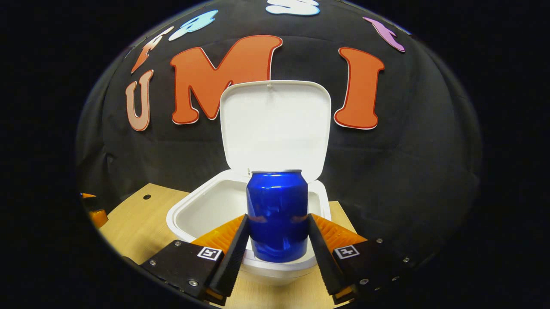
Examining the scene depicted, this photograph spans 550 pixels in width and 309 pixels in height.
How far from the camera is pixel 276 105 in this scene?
0.199m

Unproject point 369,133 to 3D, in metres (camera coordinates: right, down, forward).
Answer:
(0.296, -0.091, 0.356)

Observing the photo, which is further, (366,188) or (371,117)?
(366,188)

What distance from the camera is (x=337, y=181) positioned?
0.476m

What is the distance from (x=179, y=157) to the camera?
1.423 ft

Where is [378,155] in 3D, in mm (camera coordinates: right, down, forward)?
(374, -12, 398)

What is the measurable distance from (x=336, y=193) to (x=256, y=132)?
45.9cm

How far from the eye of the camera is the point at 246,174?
0.268m

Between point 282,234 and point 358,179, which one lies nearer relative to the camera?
point 282,234

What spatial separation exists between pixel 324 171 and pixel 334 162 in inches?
2.05

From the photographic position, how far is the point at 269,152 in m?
0.242

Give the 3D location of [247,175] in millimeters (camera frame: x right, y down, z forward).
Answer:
(-57, 39, 268)

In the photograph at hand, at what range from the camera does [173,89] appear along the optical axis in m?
0.274

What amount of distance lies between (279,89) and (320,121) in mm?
86

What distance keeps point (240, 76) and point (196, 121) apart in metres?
0.196

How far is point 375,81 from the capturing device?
25.6 cm

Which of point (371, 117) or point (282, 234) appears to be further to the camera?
point (371, 117)

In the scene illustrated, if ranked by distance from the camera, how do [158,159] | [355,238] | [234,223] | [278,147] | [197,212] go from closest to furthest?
1. [355,238]
2. [234,223]
3. [197,212]
4. [278,147]
5. [158,159]

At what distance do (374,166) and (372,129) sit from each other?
17.5 cm

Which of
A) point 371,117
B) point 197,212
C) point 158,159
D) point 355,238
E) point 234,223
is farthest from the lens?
point 158,159

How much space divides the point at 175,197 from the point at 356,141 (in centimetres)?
81.6

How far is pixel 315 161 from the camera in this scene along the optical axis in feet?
0.766

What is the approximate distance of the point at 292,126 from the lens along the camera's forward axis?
21.3cm
